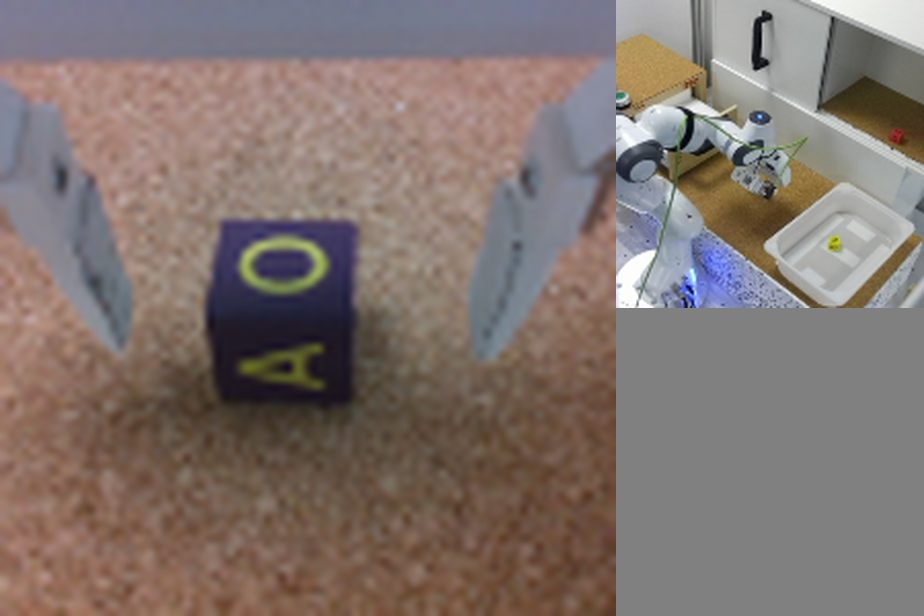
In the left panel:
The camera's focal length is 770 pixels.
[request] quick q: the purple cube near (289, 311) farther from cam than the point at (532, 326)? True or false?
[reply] false
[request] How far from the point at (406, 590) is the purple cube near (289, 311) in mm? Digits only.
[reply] 61
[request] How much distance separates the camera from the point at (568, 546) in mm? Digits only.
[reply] 163
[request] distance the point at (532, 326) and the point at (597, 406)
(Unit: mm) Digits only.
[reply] 28
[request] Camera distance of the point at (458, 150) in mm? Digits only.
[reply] 257
